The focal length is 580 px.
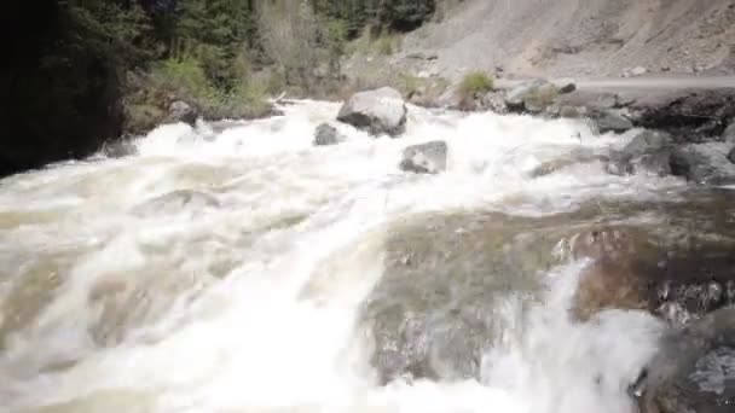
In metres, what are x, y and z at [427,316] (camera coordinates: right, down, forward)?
(0.50, 0.92, 4.84)

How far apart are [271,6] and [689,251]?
91.6 ft

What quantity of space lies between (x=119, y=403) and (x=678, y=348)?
410 centimetres

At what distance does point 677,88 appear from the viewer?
1192 centimetres

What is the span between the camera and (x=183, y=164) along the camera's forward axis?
10602mm

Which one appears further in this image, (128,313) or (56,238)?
(56,238)

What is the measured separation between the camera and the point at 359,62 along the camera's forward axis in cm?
3294

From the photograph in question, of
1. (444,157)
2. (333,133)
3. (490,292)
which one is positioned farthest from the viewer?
(333,133)

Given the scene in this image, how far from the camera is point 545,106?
1388 centimetres

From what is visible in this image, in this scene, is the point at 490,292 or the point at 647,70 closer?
the point at 490,292

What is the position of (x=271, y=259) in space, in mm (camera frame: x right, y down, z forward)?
(-1052, 576, 6371)

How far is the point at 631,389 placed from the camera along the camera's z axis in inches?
141

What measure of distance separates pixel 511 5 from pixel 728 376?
28.3m

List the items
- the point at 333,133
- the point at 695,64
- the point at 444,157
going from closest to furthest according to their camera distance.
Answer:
1. the point at 444,157
2. the point at 333,133
3. the point at 695,64

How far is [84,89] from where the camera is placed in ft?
37.5

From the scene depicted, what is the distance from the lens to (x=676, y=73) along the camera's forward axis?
14867 millimetres

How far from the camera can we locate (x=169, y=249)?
259 inches

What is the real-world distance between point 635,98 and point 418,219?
7.80 meters

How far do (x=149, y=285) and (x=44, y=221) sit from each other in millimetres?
2975

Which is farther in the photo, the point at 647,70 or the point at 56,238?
the point at 647,70

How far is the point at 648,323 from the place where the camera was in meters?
4.07

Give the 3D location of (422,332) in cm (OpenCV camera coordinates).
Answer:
(45, 103, 473)

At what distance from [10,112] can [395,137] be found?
7.31 m
